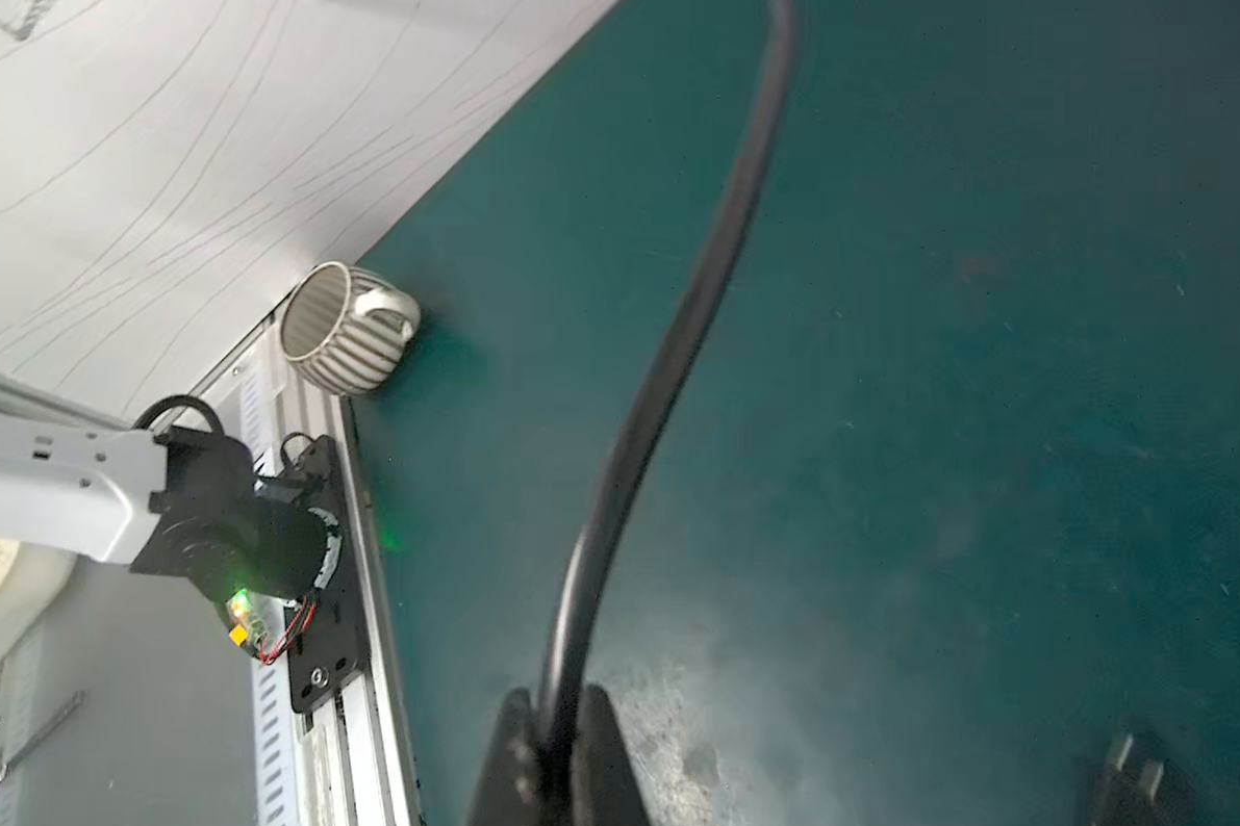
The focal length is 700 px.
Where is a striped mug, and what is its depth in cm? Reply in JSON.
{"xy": [350, 316], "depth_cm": 56.0}
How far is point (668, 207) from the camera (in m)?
0.506
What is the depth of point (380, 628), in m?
0.497
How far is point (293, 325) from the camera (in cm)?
61.1
